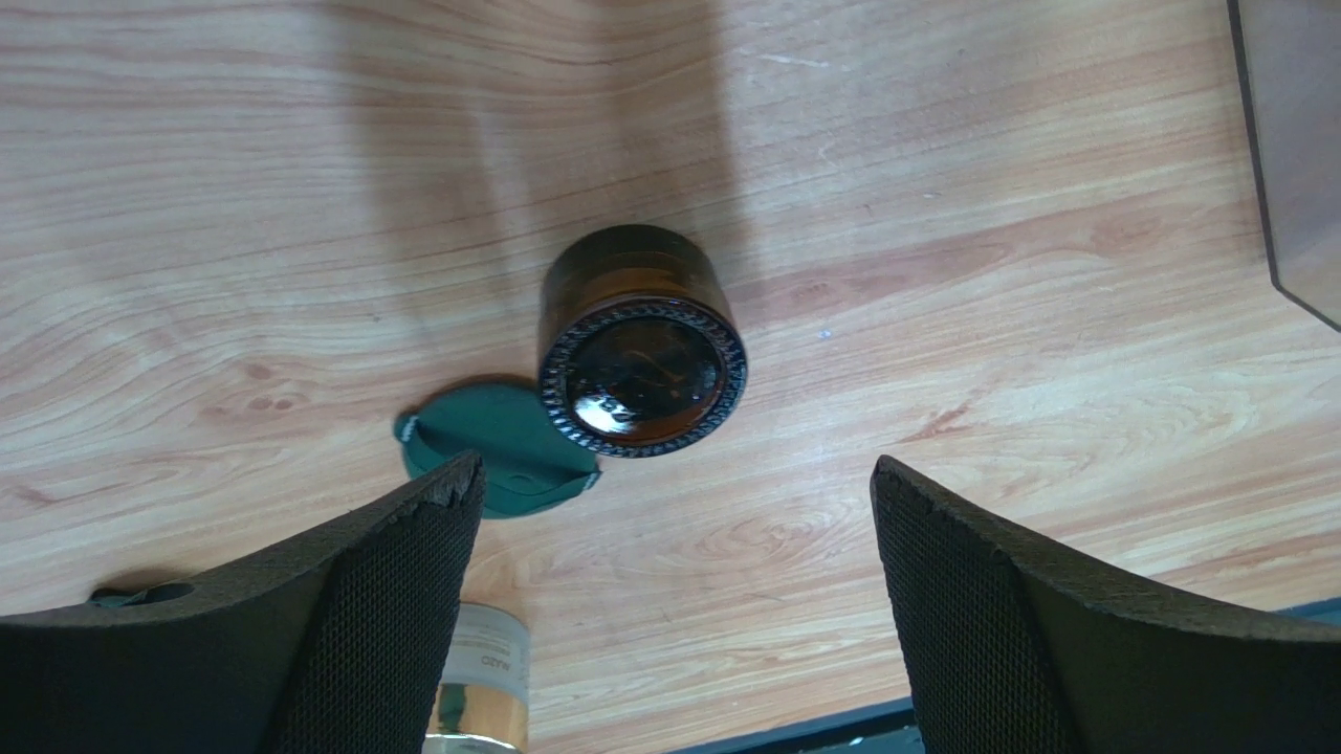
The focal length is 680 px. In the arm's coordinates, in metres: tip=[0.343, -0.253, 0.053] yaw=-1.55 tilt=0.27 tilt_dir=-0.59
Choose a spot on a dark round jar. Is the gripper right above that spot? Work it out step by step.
Dark round jar: at (642, 362)
Spot straight below the gripper: (669, 436)
Gap right in the image ≈ -0.007 m
Gap up in the image ≈ 0.021 m
Image right, in the arm's axes = (cos(yaw), sin(yaw)) = (cos(-1.55), sin(-1.55)) = (0.021, -1.000)
Image up, in the arm's axes = (-sin(yaw), cos(yaw)) = (1.000, 0.021)
Move = gap right * image right + gap up * image up = -0.007 * (0.021, -1.000) + 0.021 * (1.000, 0.021) = (0.021, 0.007) m
New position = tip + move = (0.343, -0.253) + (0.021, 0.007) = (0.364, -0.246) m
Length of the move = sqrt(0.021^2 + 0.007^2) = 0.022 m
Lined up (within 0.02 m)? 0.022 >= 0.02, so no
